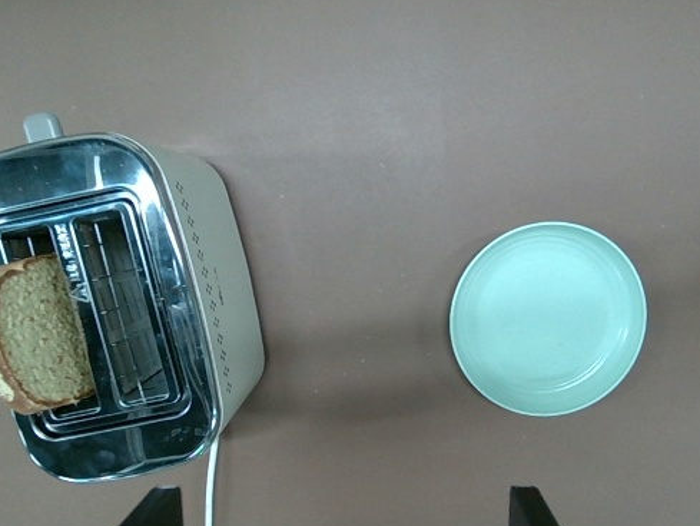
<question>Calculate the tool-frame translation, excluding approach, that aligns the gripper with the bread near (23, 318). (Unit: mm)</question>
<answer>It's 232mm left and 24mm up in the gripper's frame.</answer>
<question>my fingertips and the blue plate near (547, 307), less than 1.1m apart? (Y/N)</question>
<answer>Y</answer>
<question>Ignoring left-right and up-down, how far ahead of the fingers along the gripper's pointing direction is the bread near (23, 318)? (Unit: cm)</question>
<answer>Looks like 20.9cm.</answer>
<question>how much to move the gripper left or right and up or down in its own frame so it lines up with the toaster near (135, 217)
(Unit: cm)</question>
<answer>Move the gripper 16.1cm left and 9.2cm up.</answer>
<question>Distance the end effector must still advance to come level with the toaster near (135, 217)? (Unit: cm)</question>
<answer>22.7cm.</answer>
